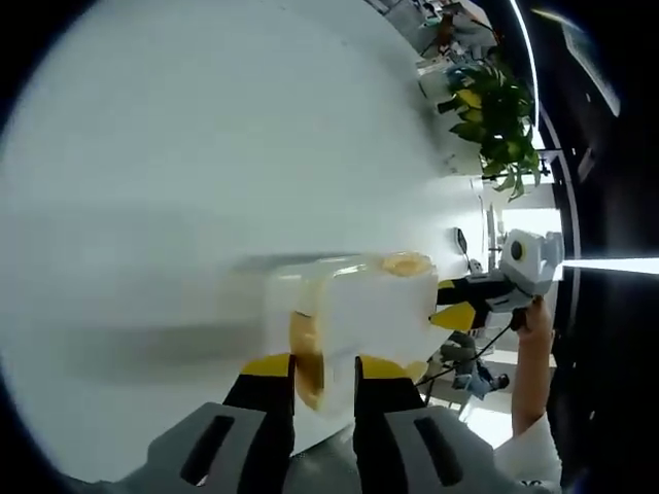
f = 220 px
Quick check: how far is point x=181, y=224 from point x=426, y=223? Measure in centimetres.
37.4 centimetres
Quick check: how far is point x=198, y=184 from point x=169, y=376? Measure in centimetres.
13.5 centimetres
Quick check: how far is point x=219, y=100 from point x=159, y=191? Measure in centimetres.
8.9 centimetres
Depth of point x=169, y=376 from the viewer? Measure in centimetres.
I'd estimate 10.3 centimetres.
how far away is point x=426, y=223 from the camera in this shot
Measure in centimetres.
Looks like 36.7 centimetres.
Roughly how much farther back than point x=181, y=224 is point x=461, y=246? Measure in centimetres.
That's about 43.3 centimetres.
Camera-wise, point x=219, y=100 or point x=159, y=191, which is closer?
That's point x=159, y=191.
